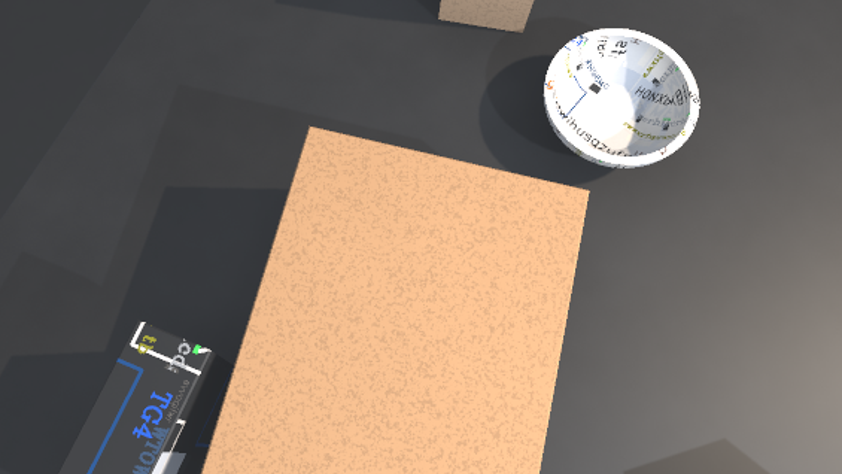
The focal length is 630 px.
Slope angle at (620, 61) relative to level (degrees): 48
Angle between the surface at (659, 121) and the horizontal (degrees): 43
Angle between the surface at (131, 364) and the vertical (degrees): 90
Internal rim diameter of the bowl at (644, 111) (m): 0.07
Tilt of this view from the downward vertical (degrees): 20
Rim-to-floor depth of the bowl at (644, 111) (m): 0.02
